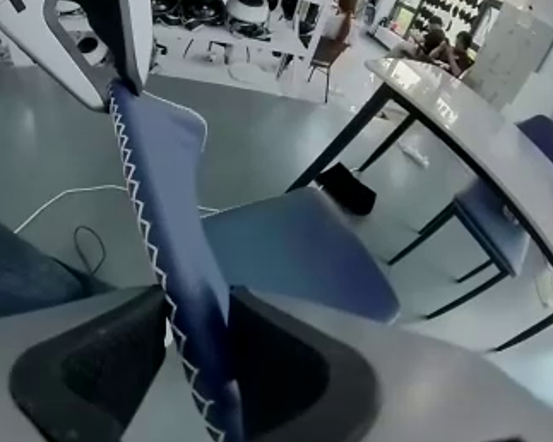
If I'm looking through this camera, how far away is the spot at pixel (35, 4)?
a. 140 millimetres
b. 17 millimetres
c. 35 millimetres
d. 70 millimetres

d

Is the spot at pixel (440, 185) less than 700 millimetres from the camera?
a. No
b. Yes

a

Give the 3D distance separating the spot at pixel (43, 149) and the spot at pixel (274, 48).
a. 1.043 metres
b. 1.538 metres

b

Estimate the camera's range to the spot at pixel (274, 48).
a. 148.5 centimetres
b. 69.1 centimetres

a

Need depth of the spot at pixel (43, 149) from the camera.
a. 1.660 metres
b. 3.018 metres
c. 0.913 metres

c

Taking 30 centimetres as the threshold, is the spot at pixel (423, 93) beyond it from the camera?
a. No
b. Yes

b

